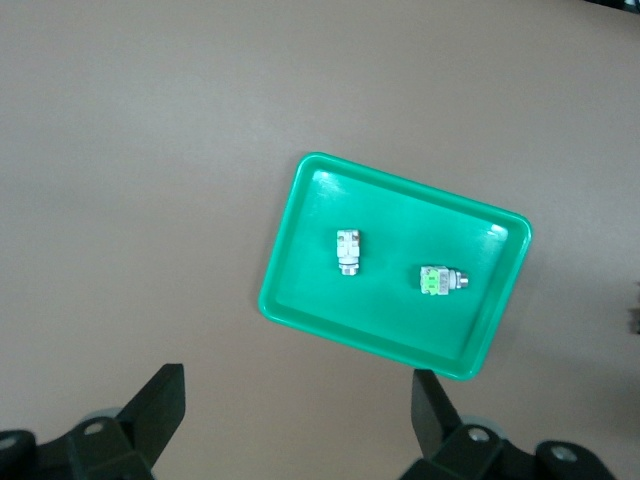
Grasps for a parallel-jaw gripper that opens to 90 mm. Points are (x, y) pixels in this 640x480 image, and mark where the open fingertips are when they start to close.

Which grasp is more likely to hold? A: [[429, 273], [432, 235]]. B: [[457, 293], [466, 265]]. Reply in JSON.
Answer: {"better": "B", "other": "finger_hits_object"}

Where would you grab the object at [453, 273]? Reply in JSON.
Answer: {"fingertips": [[440, 296], [442, 258]]}

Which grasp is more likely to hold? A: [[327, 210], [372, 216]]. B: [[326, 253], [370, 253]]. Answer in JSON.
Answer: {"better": "B", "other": "misses"}

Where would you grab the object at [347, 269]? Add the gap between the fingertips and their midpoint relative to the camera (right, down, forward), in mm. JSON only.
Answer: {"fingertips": [[331, 250], [365, 250]], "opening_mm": 50, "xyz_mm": [36, 9, 563]}

